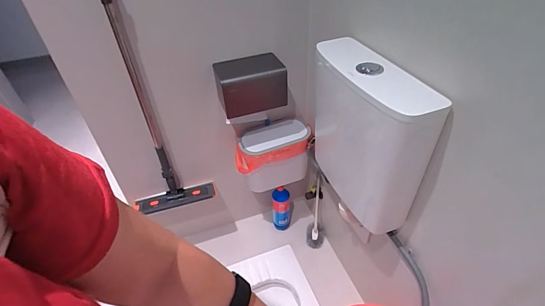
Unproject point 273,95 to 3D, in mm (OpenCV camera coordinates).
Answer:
(5, -176, 964)

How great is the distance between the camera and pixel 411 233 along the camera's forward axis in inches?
31.09

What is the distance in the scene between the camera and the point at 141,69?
0.97 meters

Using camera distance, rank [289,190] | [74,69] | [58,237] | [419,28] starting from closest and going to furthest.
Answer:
[58,237], [419,28], [74,69], [289,190]

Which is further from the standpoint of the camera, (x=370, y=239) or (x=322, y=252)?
(x=322, y=252)

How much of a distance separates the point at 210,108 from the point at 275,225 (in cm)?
62.1

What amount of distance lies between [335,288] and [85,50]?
1.26 meters

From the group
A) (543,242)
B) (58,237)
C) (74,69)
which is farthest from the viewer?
(74,69)

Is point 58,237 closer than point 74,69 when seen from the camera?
Yes

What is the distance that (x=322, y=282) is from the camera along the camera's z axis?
1.36 meters

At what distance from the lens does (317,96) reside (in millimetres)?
1066

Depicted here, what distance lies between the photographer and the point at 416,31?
28.23 inches

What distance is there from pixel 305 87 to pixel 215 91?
0.31m

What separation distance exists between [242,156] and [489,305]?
2.546ft

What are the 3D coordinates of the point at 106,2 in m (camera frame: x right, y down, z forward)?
(-0.415, -0.376, 0.792)

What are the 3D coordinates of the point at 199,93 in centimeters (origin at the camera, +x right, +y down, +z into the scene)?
(-26.5, -21.9, 115.6)

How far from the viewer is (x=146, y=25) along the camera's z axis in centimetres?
112.5

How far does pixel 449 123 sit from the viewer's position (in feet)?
1.93

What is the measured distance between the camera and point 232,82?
35.35 inches

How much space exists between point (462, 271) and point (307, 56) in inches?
26.59

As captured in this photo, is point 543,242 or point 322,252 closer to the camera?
point 543,242

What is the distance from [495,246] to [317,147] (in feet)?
2.23

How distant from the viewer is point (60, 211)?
19.2 centimetres
